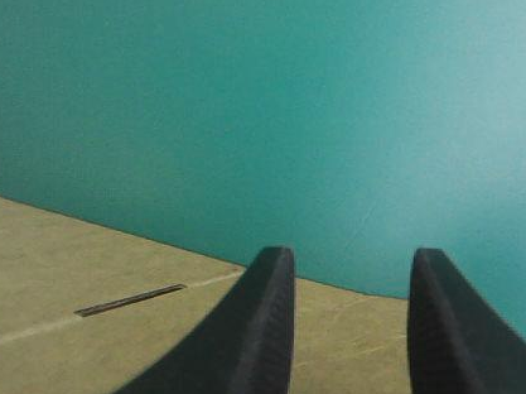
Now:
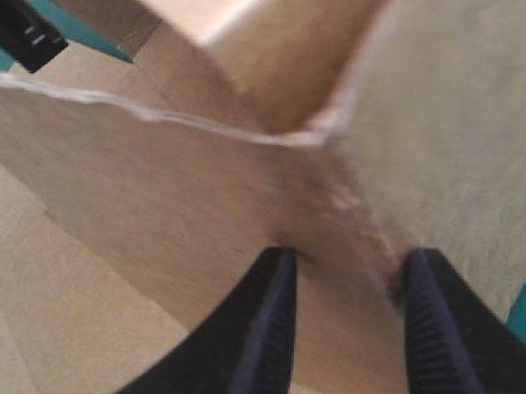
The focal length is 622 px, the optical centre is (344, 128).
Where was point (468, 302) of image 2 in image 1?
on the gripper
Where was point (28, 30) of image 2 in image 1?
out of view
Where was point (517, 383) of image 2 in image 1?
on the gripper
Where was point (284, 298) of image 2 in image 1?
on the gripper
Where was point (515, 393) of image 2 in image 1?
on the gripper
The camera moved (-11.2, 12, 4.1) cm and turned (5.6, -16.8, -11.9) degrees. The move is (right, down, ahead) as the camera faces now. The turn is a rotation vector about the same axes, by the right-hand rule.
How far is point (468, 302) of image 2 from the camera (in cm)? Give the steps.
In image 1: it moves with the camera, so can't triangulate
Depth by eye ≈ 9.7 cm
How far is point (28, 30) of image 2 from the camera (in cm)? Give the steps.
In image 1: out of view, so can't triangulate
Depth by eye ≈ 22.7 cm
